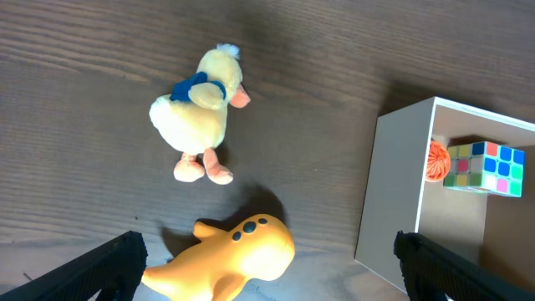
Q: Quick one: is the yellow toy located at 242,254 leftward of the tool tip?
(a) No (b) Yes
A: (b)
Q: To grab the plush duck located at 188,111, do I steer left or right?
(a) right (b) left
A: (b)
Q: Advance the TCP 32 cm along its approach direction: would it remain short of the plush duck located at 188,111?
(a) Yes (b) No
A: (b)
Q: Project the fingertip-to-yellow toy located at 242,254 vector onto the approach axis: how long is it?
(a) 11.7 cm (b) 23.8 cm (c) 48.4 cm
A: (a)
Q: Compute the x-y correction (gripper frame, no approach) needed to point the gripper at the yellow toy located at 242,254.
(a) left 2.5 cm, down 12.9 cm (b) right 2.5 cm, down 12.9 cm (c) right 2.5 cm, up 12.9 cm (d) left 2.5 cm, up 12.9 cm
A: (a)
